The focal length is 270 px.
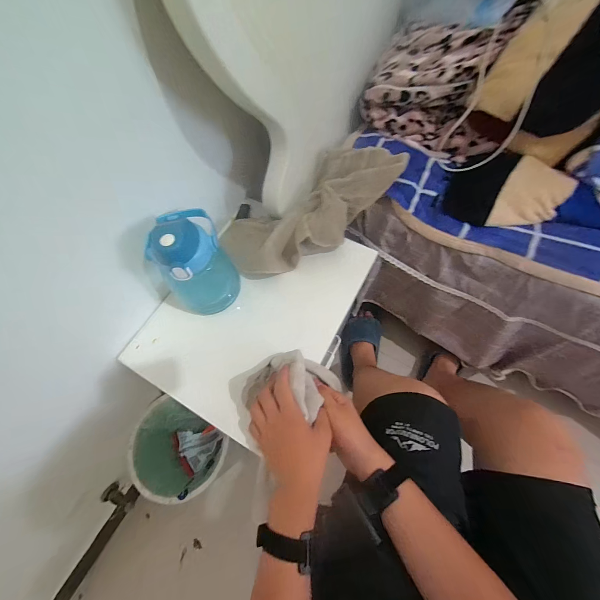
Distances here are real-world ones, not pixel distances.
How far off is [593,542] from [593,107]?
677 millimetres

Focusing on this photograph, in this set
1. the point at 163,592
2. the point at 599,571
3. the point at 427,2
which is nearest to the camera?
the point at 599,571

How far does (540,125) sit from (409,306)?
0.471 m

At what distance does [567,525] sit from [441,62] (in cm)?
83.3

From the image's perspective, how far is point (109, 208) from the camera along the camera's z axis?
56.8cm

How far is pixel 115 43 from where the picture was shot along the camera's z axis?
18.90 inches

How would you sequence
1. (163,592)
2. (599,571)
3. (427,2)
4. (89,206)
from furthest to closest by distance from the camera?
(163,592) → (427,2) → (89,206) → (599,571)

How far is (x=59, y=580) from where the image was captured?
2.139 ft

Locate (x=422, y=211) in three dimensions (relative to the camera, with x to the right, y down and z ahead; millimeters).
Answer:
(262, -189, 575)

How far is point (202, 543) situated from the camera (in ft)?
2.477

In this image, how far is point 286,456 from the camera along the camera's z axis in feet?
1.153

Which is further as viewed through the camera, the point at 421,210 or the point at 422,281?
the point at 422,281

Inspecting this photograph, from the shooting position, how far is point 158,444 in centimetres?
64.6

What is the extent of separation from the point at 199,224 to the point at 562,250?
0.692 meters

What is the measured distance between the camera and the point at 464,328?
731mm

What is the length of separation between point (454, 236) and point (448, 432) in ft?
1.272

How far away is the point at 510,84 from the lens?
49.6 centimetres

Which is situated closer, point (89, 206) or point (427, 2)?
point (89, 206)

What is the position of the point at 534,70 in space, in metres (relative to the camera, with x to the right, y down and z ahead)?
(0.409, -0.400, 0.469)

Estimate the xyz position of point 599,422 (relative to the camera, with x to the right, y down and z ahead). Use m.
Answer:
(0.873, 0.356, 0.785)

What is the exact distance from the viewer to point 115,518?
28.52 inches

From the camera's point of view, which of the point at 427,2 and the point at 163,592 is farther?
the point at 163,592

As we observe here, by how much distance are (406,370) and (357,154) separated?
71.1 centimetres
